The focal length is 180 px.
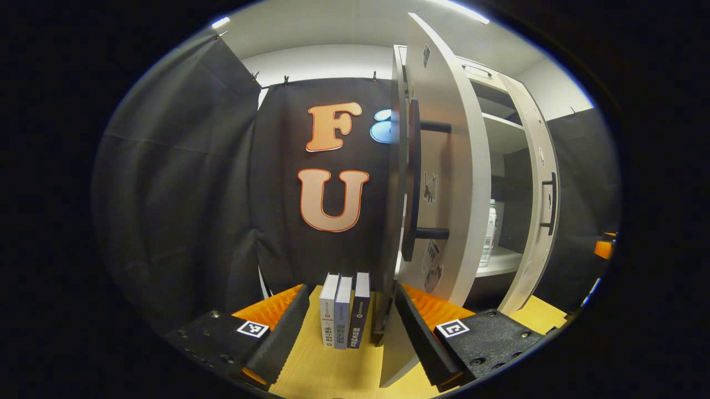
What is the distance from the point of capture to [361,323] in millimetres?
347

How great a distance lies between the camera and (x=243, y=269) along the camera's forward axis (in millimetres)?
633

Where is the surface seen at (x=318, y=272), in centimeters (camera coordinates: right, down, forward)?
(-17.4, 38.7, 79.3)

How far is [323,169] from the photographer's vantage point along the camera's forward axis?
2.584ft

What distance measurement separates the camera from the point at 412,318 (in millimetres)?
88

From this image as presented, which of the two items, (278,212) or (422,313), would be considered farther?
(278,212)

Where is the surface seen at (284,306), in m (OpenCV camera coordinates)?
(-0.050, 0.085, 0.100)

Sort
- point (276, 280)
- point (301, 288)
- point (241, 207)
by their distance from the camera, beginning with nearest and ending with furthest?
point (301, 288), point (241, 207), point (276, 280)

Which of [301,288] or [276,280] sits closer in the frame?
[301,288]

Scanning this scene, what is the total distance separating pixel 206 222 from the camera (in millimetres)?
478

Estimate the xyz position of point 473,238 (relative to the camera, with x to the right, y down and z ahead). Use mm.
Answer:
(84, 29, 101)

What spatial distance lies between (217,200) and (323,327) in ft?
2.026

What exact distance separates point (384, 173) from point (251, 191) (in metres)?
0.628

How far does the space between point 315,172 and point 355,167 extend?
180mm

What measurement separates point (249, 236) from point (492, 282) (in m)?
1.032

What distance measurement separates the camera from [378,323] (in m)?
0.341

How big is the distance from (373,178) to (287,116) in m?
0.610

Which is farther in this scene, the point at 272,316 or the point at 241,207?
the point at 241,207

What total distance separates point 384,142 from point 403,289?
77.2 centimetres

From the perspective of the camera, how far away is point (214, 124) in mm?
479

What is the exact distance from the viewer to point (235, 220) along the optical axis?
2.071 ft

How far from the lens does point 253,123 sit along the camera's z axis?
748 millimetres

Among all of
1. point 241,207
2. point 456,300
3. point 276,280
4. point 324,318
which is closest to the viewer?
point 456,300
